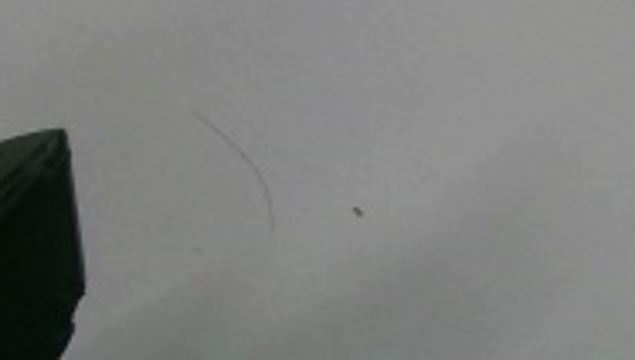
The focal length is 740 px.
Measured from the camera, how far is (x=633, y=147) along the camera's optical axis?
15.2 centimetres

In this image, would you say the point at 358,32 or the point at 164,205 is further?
the point at 358,32

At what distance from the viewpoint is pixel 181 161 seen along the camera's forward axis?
0.469 ft

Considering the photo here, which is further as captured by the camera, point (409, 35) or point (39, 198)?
point (409, 35)

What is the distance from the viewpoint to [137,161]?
142 mm

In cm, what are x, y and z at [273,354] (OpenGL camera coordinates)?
(-0.7, -2.9, -12.6)

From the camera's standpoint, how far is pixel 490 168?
0.483 ft

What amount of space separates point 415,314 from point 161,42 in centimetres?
7.7

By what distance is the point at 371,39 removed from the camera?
161 millimetres

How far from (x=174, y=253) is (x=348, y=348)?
1.37 inches

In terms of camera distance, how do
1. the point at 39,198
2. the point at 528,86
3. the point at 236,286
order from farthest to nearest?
the point at 528,86, the point at 236,286, the point at 39,198

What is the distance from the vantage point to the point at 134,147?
0.143 meters

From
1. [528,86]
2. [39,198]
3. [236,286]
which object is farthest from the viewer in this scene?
[528,86]

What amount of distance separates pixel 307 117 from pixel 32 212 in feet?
0.265

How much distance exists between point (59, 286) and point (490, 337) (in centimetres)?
7.7

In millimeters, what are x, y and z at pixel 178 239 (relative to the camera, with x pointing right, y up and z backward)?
(-25, -10, -135)

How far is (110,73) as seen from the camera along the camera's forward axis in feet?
0.498

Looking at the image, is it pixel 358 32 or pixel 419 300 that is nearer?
pixel 419 300

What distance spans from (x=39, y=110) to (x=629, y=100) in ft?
0.407

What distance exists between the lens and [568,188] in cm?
14.6

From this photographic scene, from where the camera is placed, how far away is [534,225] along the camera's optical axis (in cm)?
14.2

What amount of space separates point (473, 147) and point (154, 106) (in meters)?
0.065

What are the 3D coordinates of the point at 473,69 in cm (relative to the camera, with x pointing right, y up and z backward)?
(3.4, 2.4, -16.0)
